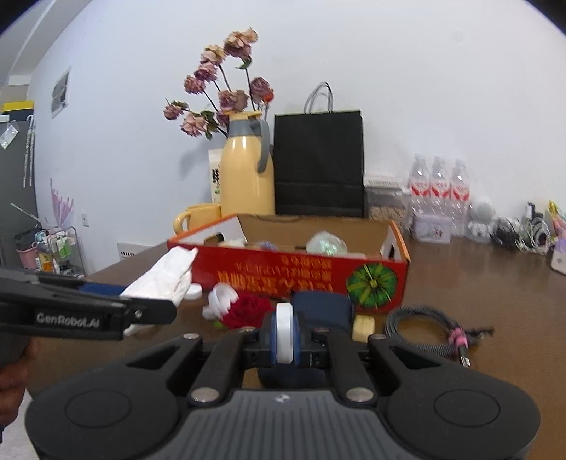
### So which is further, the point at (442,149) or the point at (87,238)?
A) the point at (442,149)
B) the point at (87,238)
B)

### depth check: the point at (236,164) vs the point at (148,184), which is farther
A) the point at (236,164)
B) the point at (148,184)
B)

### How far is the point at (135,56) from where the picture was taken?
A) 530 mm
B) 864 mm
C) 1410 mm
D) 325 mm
B)

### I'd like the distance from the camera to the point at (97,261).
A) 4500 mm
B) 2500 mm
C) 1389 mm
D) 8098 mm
C)

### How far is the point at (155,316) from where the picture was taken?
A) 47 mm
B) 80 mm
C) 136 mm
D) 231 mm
C)

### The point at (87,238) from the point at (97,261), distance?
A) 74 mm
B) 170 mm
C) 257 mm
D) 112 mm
B)

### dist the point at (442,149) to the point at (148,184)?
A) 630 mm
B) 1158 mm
B)

